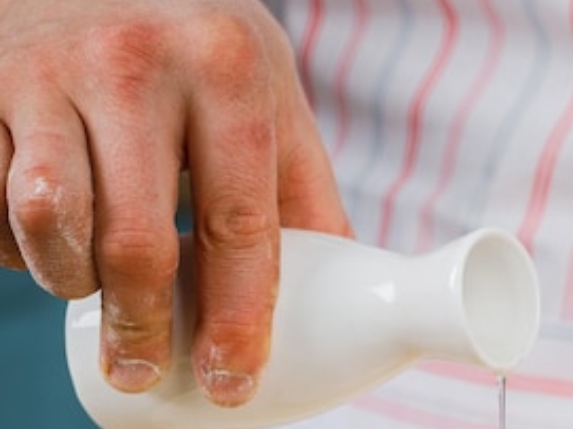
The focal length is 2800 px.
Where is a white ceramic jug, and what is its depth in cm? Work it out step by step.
Position in the image: (328, 330)
Endpoints: (79, 394), (535, 280)
Size in the image = sqrt((535 - 79)**2 + (394 - 280)**2) = 470 px
Real size ~ 12.0 cm
Distance from the camera = focal length * real size / size in the image = 2800 * 12.0 / 470 = 71.5 cm
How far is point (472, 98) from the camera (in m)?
0.907
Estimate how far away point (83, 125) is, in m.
0.683
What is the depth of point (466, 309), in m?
0.694
